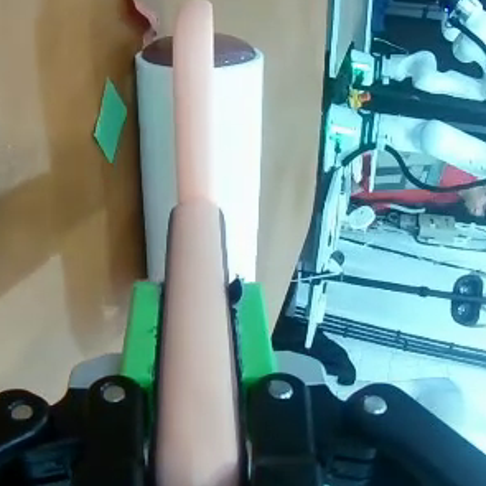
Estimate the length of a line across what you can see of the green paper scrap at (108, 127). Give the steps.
Actual size ≈ 2.3 cm
Edges: (102, 155), (118, 90)
Size in pixels = sqrt((118 - 102)^2 + (155 - 90)^2) = 67 px
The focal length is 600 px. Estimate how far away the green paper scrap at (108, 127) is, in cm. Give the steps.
Depth = focal length * actual size / size in pixels = 600 * 2.3 / 67 = 20.6 cm
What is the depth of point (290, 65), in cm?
52.2
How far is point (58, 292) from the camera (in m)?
0.173
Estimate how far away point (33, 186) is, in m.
0.155
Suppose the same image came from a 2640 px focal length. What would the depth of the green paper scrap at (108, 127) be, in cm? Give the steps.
Depth = focal length * actual size / size in pixels = 2640 * 2.3 / 67 = 90.6 cm
